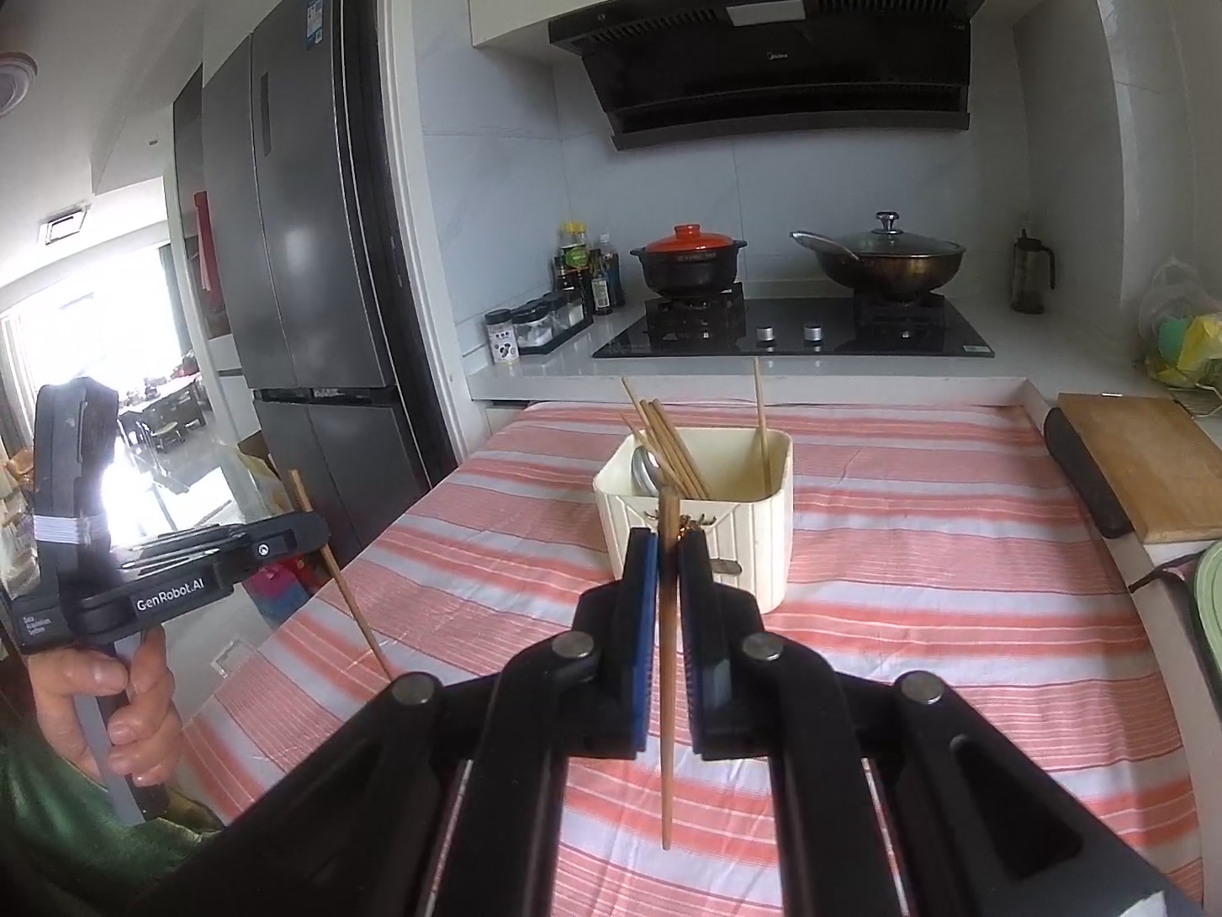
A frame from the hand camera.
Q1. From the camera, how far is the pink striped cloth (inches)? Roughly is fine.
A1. Somewhere near 18 inches.

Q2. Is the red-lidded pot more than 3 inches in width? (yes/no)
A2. Yes.

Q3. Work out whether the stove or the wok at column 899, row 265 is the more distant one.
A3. I think the stove.

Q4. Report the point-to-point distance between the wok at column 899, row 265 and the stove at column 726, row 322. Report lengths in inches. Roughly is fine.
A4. Roughly 15 inches.

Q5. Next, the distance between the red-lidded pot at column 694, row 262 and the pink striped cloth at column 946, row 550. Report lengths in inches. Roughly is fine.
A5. Roughly 30 inches in a straight line.

